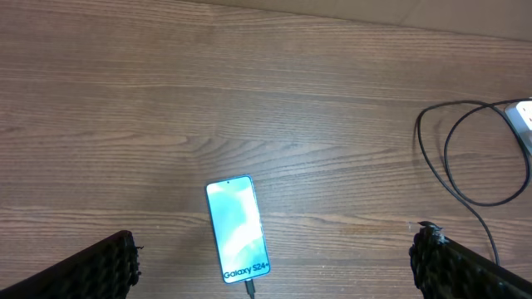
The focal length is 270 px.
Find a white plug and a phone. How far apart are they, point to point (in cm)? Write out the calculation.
White plug: pixel (518, 110), depth ≈ 51.6 cm
Phone: pixel (231, 199), depth ≈ 43.3 cm
Gap in the image plane ≈ 56.4 cm
Depth gap = 51.6 − 43.3 = 8.3 cm
Distance = √(gap in the image plane² + depth gap²) = √(56.4² + 8.3²) = 57.0 cm
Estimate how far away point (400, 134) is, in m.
0.503
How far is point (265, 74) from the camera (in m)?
0.489
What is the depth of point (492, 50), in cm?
56.7
